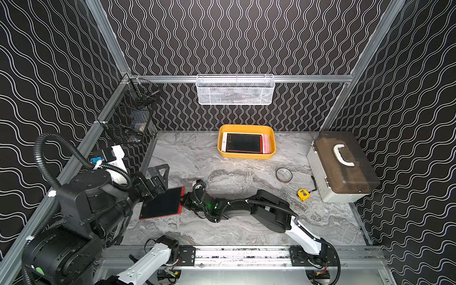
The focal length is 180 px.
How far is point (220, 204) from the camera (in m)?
0.718
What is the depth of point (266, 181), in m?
0.990
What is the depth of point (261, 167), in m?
1.045
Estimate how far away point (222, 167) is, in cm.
105.1
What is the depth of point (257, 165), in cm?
105.8
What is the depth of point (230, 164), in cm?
106.1
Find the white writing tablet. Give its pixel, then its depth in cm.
(225, 135), 118.0 cm
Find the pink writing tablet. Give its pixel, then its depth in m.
(266, 145), 1.125 m
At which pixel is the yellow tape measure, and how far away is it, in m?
(303, 195), 0.915 m
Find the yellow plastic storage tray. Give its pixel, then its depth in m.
(269, 130), 1.152 m
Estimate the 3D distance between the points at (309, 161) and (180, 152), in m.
0.793
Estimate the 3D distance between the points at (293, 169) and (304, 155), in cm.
14.0
